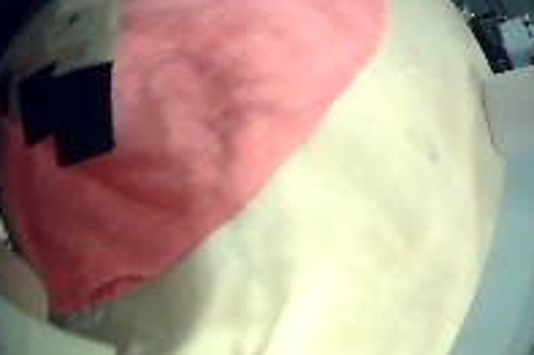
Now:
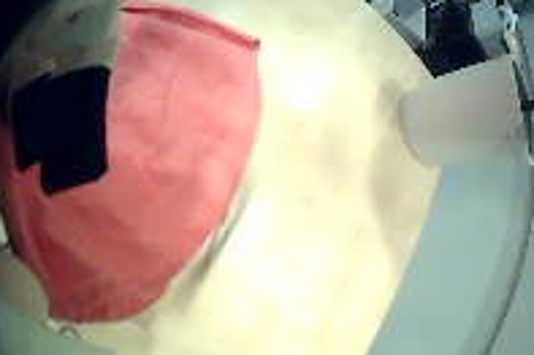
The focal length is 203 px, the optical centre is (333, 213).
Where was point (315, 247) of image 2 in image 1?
[432, 221]
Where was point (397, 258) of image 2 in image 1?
[480, 248]
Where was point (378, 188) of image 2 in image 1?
[474, 165]
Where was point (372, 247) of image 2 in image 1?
[468, 233]
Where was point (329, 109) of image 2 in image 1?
[440, 66]
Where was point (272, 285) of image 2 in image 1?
[385, 271]
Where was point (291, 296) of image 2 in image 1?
[401, 289]
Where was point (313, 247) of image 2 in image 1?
[430, 220]
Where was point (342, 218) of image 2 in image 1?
[453, 189]
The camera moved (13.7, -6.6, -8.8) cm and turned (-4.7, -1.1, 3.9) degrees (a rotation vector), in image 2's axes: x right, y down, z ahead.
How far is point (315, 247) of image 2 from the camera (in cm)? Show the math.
Match in image 1: (432, 221)
Lens distortion: too large to triangulate
Depth ≈ 29.4 cm
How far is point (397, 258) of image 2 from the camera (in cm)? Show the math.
Match in image 1: (480, 248)
Lens distortion: too large to triangulate
Depth ≈ 39.0 cm
